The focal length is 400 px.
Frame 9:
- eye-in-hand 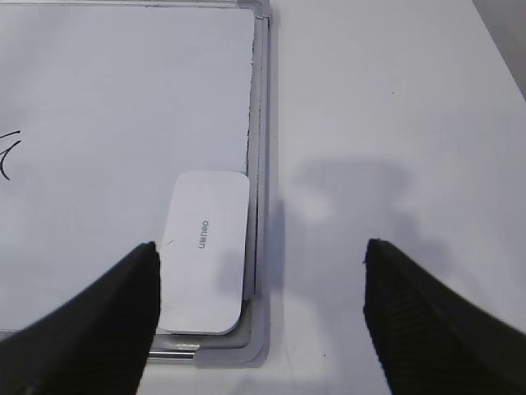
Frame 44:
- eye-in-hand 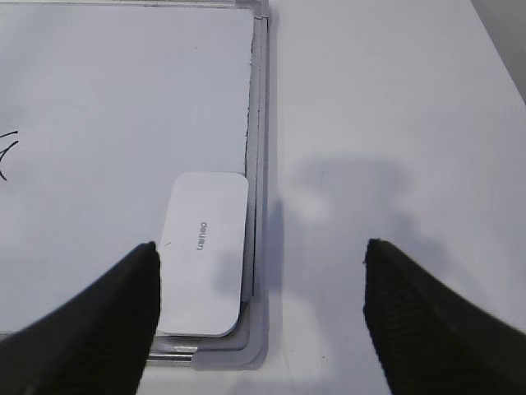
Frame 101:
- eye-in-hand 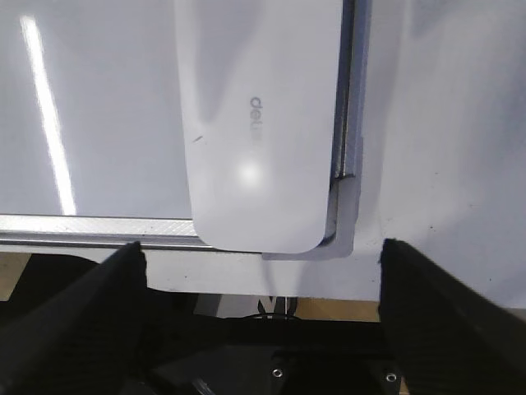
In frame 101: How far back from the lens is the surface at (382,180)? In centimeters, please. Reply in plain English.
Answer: From the lens, the surface at (382,180) is about 21.3 cm away.
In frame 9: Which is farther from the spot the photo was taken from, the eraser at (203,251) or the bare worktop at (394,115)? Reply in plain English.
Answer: Of the eraser at (203,251) and the bare worktop at (394,115), the more remote from the camera is the bare worktop.
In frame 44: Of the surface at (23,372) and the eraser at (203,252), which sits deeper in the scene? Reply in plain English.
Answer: Between the surface at (23,372) and the eraser at (203,252), the one lying at greater depth is the eraser at (203,252).
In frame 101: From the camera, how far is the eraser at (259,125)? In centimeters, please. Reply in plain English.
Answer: The z-distance from the camera to the eraser at (259,125) is 16.2 cm.
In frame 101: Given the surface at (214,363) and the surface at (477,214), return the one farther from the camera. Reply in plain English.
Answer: For the surface at (214,363) versus the surface at (477,214), the deeper object is the surface at (214,363).
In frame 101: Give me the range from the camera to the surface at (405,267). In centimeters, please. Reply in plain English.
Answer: The distance from the camera to the surface at (405,267) is 10.0 cm.
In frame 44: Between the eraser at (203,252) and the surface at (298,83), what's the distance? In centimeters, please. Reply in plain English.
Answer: The direct distance between the eraser at (203,252) and the surface at (298,83) works out to 24.6 cm.
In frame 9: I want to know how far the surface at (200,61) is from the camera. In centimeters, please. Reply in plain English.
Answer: The surface at (200,61) has a depth from the camera of 45.9 cm.
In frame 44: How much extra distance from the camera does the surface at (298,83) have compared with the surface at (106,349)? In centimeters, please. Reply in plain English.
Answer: The depth of the surface at (298,83) exceeds that of the surface at (106,349) by 36.2 cm.
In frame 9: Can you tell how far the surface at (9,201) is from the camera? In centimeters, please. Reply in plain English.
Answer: As far as I can tell, the surface at (9,201) is 34.2 cm from the camera.
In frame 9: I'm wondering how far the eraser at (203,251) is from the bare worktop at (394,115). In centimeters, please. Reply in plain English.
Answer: The distance separating the bare worktop at (394,115) and the eraser at (203,251) is roughly 25.5 cm.
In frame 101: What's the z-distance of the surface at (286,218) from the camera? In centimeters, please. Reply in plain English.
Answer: The camera sees the surface at (286,218) at a depth of 17.9 cm.
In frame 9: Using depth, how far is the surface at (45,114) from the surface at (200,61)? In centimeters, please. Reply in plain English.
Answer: A straight line from the surface at (45,114) to the surface at (200,61) would be 17.1 cm long.
